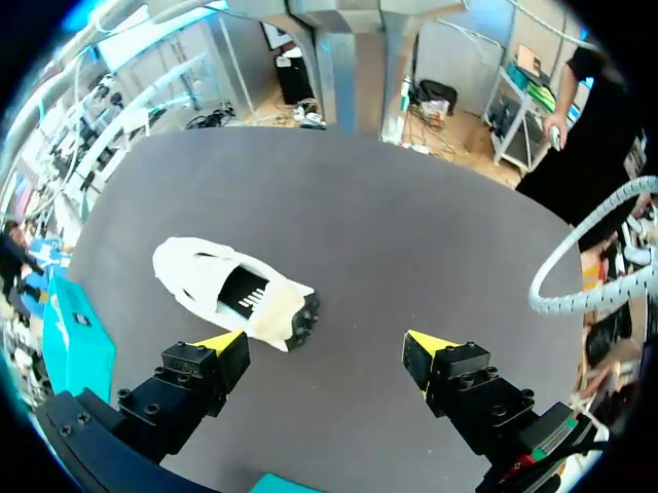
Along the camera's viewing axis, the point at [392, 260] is 311 mm out.
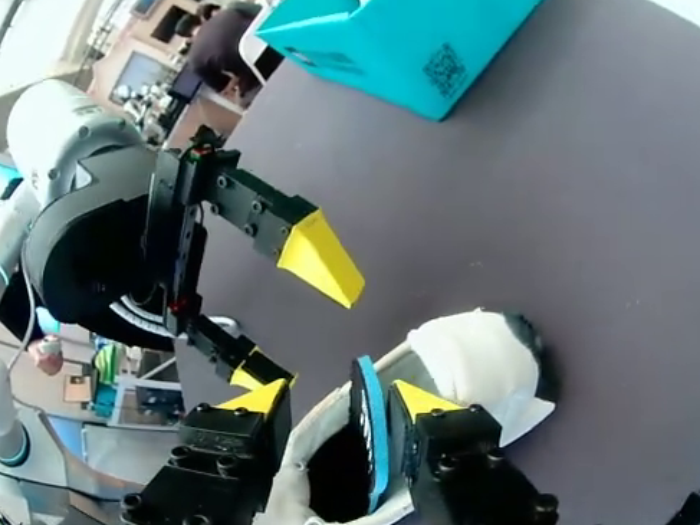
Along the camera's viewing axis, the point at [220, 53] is 1330 mm out.
